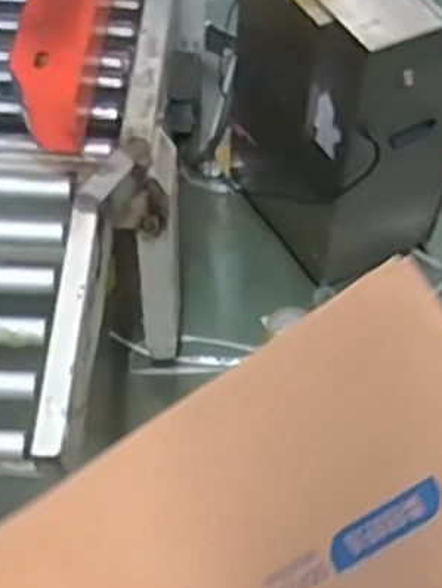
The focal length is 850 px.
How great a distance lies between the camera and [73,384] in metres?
0.924

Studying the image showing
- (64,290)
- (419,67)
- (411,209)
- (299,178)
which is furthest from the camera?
(411,209)

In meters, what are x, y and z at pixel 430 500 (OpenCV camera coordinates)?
(0.077, 0.075, 0.300)

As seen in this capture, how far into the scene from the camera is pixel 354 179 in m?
1.465

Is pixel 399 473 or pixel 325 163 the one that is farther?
pixel 325 163

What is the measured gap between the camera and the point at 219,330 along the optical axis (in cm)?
166.8

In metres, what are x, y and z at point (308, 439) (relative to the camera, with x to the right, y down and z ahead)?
(0.034, 0.057, 0.326)

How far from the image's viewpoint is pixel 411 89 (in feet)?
4.558

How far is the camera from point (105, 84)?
122.7cm

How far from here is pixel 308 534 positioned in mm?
316

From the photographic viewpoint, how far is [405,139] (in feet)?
4.916

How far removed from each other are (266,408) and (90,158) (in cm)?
85.1

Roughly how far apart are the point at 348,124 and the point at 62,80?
500mm

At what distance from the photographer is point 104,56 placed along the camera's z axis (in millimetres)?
1241

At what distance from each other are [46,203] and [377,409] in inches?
33.12

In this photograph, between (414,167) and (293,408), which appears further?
(414,167)

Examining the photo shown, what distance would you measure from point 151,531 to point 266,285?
54.14 inches

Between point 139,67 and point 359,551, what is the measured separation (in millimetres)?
1040

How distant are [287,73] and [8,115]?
1.595 ft

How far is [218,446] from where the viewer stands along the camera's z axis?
33.1 centimetres

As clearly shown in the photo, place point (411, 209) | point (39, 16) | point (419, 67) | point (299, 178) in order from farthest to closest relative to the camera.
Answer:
1. point (411, 209)
2. point (299, 178)
3. point (419, 67)
4. point (39, 16)

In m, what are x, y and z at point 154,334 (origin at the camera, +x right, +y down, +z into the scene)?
(-0.112, 0.072, 1.439)

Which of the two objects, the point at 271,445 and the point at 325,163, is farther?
the point at 325,163
